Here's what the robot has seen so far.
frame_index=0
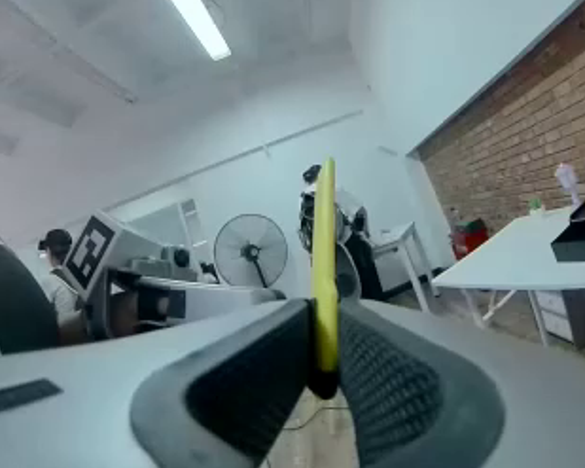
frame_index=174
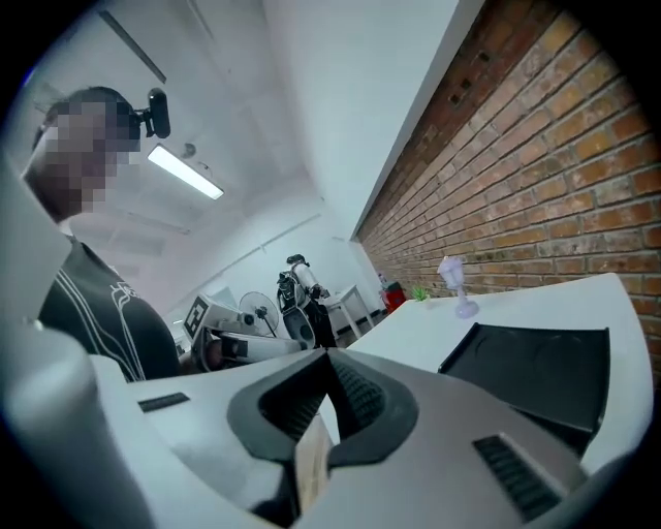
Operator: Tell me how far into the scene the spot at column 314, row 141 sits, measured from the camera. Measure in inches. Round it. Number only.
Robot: 55
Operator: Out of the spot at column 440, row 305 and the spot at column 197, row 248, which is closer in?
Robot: spot at column 440, row 305
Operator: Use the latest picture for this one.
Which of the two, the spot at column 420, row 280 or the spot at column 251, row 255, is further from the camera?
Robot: spot at column 251, row 255
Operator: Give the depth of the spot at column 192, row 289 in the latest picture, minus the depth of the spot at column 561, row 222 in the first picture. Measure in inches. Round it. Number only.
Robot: 69
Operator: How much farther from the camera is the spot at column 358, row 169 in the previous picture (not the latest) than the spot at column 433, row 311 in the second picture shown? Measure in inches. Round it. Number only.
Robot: 95
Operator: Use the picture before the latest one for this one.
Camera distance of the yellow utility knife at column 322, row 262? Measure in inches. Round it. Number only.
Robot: 5
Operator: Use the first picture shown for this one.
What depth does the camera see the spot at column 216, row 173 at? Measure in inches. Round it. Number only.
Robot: 121
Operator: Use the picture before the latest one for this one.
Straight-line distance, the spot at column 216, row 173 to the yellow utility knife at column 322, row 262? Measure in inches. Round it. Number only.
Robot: 124
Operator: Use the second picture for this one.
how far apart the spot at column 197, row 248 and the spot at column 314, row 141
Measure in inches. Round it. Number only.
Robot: 113
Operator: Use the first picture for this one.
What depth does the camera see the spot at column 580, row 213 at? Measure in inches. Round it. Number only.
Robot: 22
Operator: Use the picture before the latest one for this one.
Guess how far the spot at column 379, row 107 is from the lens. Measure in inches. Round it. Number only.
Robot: 111
